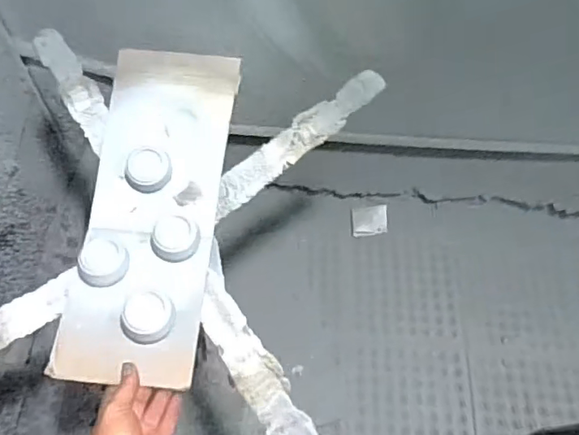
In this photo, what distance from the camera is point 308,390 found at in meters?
1.417

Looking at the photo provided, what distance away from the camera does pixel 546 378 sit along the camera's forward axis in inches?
56.61

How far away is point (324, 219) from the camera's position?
1.581 meters

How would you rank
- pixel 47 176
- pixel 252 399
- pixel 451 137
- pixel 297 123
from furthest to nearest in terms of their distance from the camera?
pixel 47 176 → pixel 451 137 → pixel 297 123 → pixel 252 399

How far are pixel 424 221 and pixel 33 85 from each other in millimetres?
1114

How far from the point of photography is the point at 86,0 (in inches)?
41.62

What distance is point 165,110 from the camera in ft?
2.565

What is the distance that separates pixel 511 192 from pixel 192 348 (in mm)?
1183

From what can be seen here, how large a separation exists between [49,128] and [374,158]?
901mm

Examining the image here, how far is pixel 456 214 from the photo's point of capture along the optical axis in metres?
1.600

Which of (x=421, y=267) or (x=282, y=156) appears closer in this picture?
(x=282, y=156)

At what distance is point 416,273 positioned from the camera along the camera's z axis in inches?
62.11

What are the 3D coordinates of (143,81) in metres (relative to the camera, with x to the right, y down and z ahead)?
(-0.217, -0.202, 0.781)

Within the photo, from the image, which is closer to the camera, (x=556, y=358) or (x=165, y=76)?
(x=165, y=76)

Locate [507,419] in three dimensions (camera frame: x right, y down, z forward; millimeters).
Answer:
(533, 488, 1395)

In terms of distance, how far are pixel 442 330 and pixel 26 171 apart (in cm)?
112.3

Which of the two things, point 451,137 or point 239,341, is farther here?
point 451,137

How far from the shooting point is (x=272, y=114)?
114.7 cm

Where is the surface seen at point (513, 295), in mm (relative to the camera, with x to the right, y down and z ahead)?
(607, 208, 1521)

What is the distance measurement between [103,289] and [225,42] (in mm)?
618

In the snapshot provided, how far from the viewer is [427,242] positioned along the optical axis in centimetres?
160.8

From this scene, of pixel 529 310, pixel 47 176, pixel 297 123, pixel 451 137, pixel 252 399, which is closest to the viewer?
pixel 252 399

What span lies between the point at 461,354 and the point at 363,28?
886 millimetres
